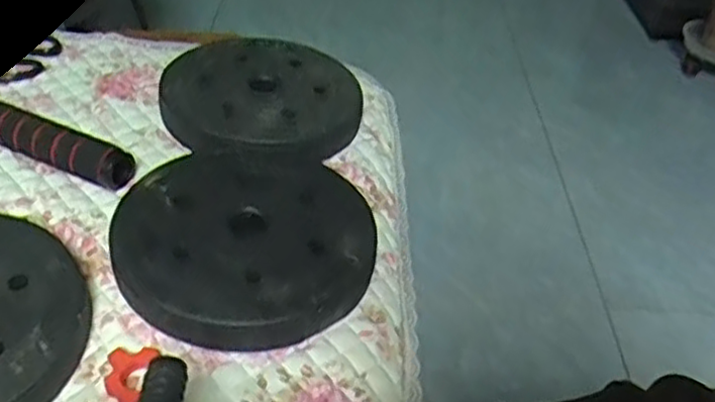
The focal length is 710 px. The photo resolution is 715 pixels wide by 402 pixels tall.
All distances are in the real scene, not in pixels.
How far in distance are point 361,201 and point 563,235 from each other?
81.3 centimetres

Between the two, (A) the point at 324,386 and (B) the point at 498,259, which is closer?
(A) the point at 324,386

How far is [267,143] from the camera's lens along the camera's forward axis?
0.704 meters

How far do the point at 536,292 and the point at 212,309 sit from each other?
0.819 meters

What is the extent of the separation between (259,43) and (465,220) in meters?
0.633

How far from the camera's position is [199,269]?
1.823ft

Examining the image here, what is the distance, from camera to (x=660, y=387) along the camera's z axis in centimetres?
37.1

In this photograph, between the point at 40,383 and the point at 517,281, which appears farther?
the point at 517,281

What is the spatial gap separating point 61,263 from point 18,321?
0.056 metres

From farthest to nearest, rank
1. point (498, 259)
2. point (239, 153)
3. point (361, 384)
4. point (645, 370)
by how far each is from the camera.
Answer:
point (498, 259) > point (645, 370) > point (239, 153) > point (361, 384)

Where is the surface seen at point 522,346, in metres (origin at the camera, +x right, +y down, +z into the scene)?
(0.264, 0.233, 1.122)

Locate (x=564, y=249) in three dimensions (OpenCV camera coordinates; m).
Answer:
(0.384, 0.091, 1.305)

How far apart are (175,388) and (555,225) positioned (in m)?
1.081

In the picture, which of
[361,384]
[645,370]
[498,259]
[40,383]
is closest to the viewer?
[40,383]

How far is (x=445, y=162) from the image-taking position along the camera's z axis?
151.0 cm

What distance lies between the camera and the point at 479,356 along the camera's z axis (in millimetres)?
1115

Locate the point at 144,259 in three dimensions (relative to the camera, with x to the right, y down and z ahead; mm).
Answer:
(-165, 45, 552)

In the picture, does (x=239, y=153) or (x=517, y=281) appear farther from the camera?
(x=517, y=281)

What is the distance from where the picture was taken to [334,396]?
1.691 feet

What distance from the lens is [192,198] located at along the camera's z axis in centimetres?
61.9

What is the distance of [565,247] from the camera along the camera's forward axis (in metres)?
1.314

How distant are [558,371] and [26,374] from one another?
0.835 metres

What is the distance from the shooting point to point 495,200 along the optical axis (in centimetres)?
140.0
